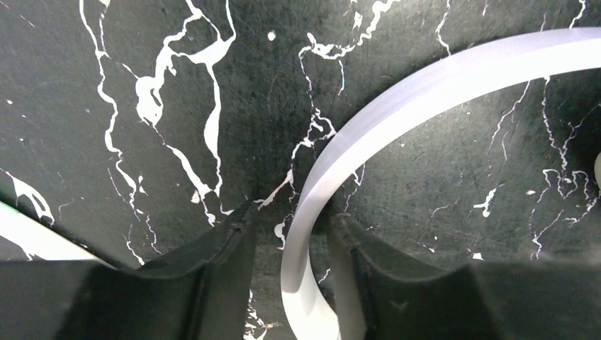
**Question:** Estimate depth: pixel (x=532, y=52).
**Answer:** Roughly 8.2 centimetres.

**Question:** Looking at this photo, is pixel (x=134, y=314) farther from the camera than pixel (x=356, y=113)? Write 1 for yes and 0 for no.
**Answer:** 0

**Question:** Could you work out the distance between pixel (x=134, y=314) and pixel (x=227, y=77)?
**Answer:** Roughly 9.8 centimetres.

